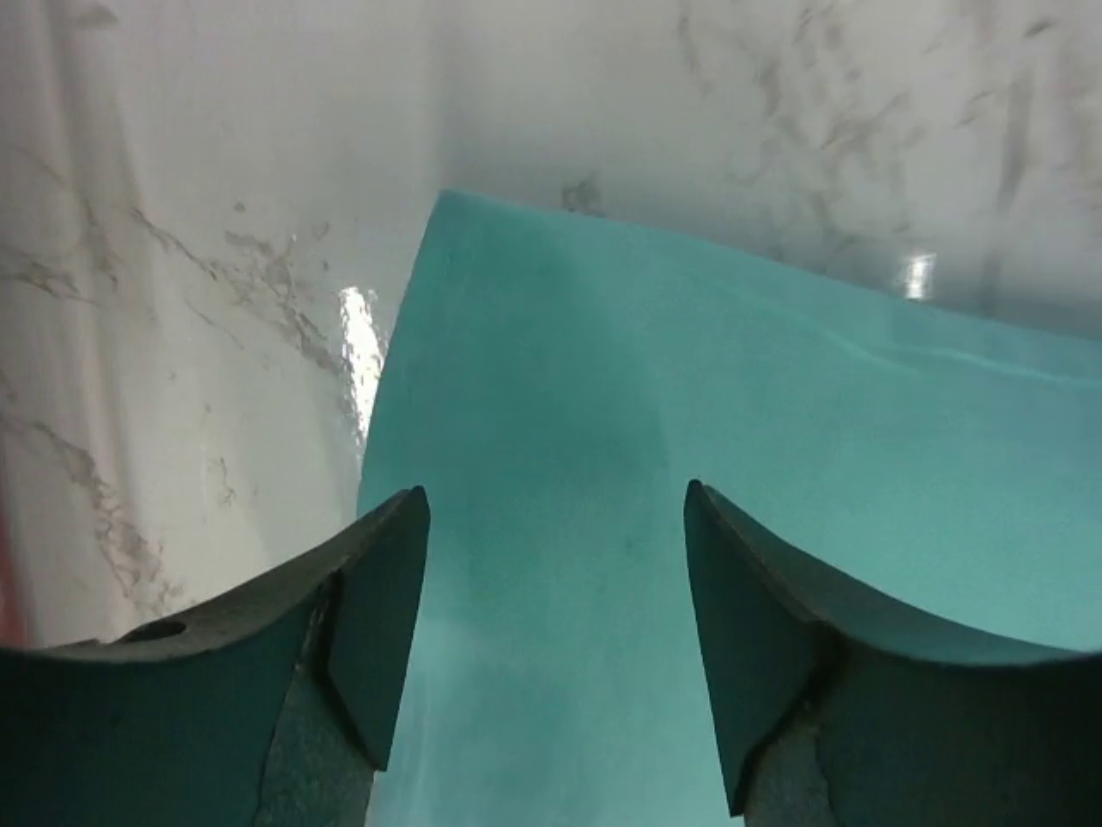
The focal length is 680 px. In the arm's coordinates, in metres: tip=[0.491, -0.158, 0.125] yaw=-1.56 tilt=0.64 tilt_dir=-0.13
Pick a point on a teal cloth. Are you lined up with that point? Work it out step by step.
Teal cloth: pixel (582, 366)
Spot straight below the gripper: (529, 409)
Error right in the picture ≈ 0.018 m
Error up in the picture ≈ 0.015 m
Picture right, in the arm's axes = (cos(yaw), sin(yaw)) = (cos(-1.56), sin(-1.56)) = (0.011, -1.000)
Picture up, in the arm's axes = (-sin(yaw), cos(yaw)) = (1.000, 0.011)
Move = error right × picture right + error up × picture up = 0.018 × (0.011, -1.000) + 0.015 × (1.000, 0.011) = (0.015, -0.018) m
New position = tip + move = (0.491, -0.158) + (0.015, -0.018) = (0.506, -0.176) m
Length of the move = √(0.015² + (-0.018)²) = 0.023 m
Lined up (within 0.02 m)? 0.023 ≥ 0.02, so no
